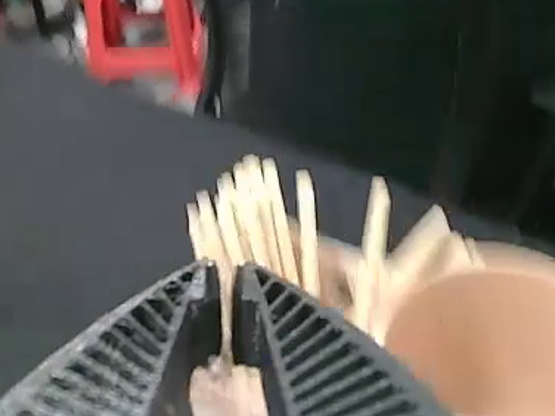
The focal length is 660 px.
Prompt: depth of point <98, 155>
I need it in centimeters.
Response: That's 52.3 cm.

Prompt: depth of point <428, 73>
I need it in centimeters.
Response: That's 71.8 cm.

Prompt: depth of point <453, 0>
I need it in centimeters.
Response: That's 64.3 cm.

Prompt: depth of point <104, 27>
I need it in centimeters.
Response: That's 170.4 cm.

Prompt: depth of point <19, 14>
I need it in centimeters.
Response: That's 197.9 cm.

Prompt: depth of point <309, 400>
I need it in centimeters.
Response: That's 9.6 cm.

